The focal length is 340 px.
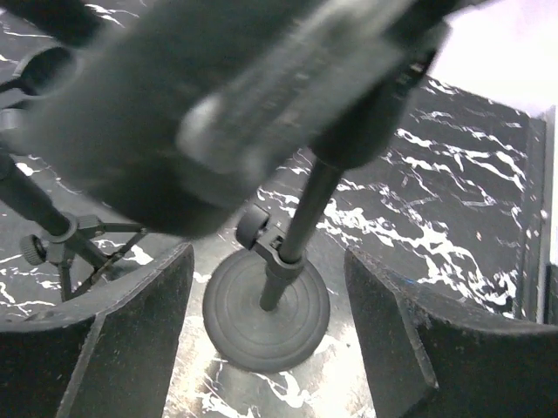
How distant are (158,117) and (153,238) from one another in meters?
0.29

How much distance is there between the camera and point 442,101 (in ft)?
1.50

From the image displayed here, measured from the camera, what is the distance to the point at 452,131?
43.4 cm

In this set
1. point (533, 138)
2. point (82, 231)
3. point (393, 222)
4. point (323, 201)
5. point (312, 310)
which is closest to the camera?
point (323, 201)

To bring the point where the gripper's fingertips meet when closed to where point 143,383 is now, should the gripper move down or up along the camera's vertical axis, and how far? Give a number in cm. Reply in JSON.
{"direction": "down", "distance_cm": 2.9}

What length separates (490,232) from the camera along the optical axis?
375 mm

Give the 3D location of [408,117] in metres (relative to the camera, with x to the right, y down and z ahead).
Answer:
(0.175, -0.121, 0.436)

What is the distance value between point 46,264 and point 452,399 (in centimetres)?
34.9

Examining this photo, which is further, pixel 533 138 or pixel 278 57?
pixel 533 138

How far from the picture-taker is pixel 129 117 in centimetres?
6.1

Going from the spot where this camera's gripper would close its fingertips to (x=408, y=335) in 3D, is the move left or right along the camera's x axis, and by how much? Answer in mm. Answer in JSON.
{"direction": "right", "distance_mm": 33}

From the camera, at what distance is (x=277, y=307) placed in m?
0.32

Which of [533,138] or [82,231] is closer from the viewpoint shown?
[82,231]

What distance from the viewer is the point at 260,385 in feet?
0.94

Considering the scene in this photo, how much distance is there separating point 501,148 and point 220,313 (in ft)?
1.31

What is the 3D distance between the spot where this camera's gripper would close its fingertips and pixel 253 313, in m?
0.18

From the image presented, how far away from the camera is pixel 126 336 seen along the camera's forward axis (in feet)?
0.27

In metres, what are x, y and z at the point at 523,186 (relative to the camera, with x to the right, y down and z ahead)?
(0.303, -0.030, 0.407)

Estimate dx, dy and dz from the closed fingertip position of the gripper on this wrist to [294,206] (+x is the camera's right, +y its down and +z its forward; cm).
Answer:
(2.5, -2.4, 21.5)

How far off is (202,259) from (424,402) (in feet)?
0.91

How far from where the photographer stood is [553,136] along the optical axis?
455mm

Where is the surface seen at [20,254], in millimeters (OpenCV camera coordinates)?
(-235, 40, 314)

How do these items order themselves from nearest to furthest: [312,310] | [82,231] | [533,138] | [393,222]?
[82,231]
[312,310]
[393,222]
[533,138]

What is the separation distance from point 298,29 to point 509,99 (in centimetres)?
54.7

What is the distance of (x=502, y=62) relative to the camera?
0.45 meters

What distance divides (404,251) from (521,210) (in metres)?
0.16

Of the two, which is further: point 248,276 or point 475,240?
point 475,240
